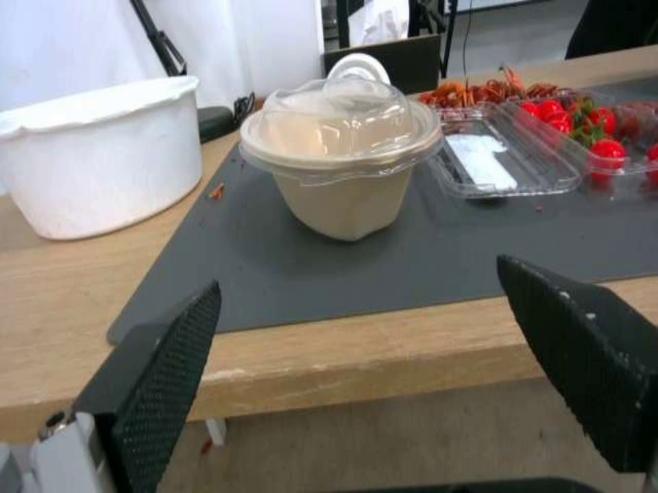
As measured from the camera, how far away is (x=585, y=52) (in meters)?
1.58

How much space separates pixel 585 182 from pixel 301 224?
0.25 meters

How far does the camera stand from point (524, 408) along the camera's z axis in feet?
3.31

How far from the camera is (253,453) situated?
1009 millimetres

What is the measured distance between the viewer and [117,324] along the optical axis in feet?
0.78

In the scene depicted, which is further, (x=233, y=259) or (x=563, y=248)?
(x=233, y=259)

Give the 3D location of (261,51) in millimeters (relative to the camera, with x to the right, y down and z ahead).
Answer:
(-139, -312, 696)

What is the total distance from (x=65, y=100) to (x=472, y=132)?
1.720 feet

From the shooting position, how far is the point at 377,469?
0.93 meters

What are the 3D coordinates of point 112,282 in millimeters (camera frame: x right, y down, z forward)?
(-184, 21, 283)

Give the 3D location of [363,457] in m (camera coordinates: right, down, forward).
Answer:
(0.101, 0.446, 0.952)

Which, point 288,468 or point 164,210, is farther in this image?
point 288,468

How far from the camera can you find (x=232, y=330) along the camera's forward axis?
21.7cm

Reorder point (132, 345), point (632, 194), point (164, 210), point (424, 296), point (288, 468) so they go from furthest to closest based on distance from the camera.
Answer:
point (288, 468), point (164, 210), point (632, 194), point (424, 296), point (132, 345)

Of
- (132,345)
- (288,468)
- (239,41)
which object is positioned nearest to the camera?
(132,345)

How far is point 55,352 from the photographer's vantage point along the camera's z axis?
0.740 feet

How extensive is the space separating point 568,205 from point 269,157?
0.24m

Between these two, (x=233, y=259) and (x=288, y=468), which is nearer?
(x=233, y=259)

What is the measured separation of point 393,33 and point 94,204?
1.900ft

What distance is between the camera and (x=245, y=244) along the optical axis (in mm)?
297

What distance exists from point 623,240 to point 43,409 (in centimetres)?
37.9

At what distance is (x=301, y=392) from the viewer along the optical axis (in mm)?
190

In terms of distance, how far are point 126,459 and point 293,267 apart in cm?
19.4
